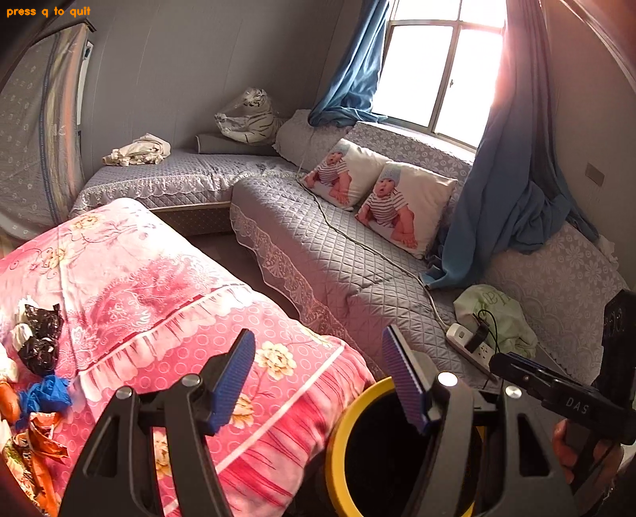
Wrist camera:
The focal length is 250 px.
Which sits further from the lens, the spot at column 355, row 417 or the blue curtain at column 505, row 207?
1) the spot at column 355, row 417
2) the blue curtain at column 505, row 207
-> 2
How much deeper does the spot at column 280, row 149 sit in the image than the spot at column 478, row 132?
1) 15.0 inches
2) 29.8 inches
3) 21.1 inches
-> 2
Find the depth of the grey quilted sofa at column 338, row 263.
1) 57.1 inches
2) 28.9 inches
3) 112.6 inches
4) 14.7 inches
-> 2
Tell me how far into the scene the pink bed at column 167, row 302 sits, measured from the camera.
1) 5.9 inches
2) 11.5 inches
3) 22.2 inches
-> 2
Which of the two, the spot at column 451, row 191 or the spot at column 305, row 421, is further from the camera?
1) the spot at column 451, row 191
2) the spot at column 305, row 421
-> 1
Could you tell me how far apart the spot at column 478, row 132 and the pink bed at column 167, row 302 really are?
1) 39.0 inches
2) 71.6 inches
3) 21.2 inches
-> 2
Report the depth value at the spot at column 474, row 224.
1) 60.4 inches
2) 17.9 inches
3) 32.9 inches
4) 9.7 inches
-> 3
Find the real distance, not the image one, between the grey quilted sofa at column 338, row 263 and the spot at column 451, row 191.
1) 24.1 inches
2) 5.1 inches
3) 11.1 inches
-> 1
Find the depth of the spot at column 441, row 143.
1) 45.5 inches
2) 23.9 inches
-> 1
